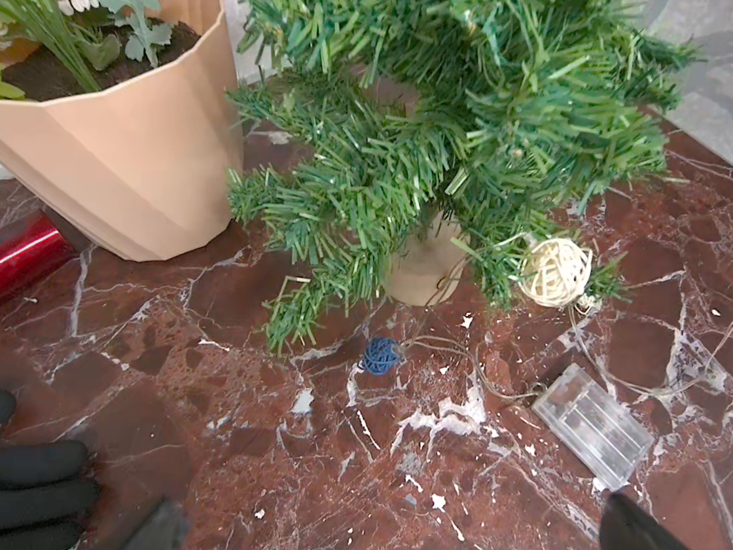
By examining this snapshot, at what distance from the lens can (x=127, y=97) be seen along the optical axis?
0.27m

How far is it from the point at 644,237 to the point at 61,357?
21.98 inches

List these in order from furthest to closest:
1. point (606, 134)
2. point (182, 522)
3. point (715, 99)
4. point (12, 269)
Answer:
point (715, 99) → point (12, 269) → point (182, 522) → point (606, 134)

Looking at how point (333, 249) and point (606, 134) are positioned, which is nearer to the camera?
point (606, 134)

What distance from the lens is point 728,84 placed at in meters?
0.54

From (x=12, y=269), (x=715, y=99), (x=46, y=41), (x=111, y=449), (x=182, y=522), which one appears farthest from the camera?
(x=715, y=99)

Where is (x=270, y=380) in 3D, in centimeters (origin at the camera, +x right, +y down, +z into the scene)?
(-7.7, 8.1, 36.7)

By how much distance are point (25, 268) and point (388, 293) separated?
1.010 ft

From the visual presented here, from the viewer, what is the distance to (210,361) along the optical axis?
37.5 centimetres

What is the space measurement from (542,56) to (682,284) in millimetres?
380

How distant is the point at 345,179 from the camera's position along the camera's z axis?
9.95 inches

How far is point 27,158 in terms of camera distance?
0.29 metres

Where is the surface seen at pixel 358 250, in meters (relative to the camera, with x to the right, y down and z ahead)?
(-0.004, -0.013, 0.248)

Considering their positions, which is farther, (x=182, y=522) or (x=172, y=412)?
(x=172, y=412)

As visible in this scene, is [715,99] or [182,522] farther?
[715,99]

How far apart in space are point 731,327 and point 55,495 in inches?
22.25

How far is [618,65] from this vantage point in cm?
20.0

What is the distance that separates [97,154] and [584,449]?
15.45 inches

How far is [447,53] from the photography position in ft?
0.69

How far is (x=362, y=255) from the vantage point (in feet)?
0.83

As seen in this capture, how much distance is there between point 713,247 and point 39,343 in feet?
2.12

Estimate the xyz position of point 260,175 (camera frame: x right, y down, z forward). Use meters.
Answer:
(-0.077, -0.068, 0.327)

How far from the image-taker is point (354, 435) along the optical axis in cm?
34.5
